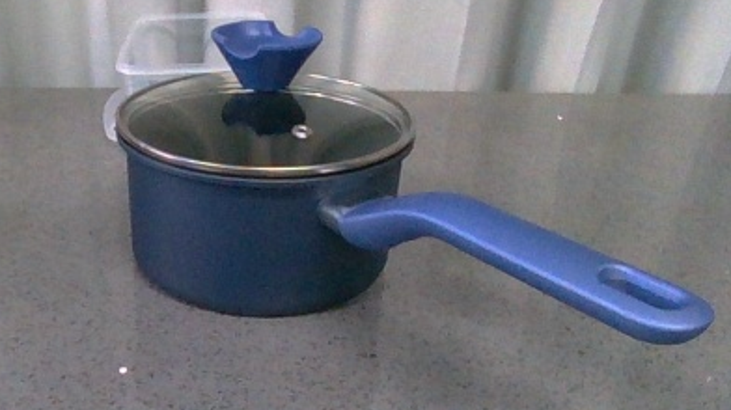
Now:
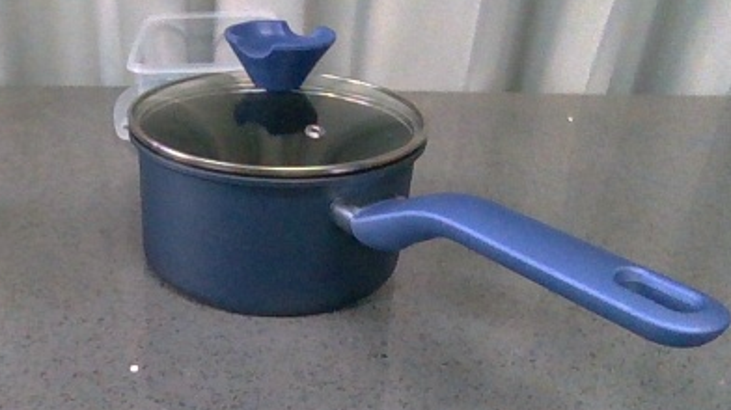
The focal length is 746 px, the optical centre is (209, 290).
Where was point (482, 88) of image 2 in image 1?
[471, 87]
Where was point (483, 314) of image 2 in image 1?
[472, 312]
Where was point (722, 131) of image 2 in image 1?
[711, 128]
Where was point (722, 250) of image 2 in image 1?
[710, 247]
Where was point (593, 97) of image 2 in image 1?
[583, 96]
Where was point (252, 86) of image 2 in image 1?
[240, 87]
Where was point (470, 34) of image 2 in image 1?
[460, 33]
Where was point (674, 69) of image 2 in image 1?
[662, 67]
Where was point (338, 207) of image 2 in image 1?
[326, 207]
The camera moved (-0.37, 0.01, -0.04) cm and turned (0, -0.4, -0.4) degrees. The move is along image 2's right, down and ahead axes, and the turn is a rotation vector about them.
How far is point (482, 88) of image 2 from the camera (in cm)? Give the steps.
Match in image 1: (471, 87)
Lens distortion: small
Without the rotation = (471, 87) rotated by (0, 0.4, 0.4) degrees = (478, 88)
Shift in x = 478 - 482 = -4 px, too small to triangulate
Depth ≈ 78.7 cm
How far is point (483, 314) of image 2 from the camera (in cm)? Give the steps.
Match in image 1: (472, 312)
Lens distortion: small
Without the rotation = (472, 312) rotated by (0, 0.4, 0.4) degrees = (478, 314)
Shift in x = 478 - 483 = -5 px, too small to triangulate
Depth ≈ 41.5 cm
